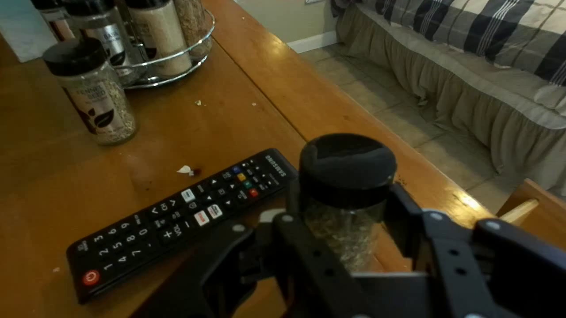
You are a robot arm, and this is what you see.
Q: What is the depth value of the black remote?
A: Around 221 mm.
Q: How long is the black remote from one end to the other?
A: Approximately 162 mm.
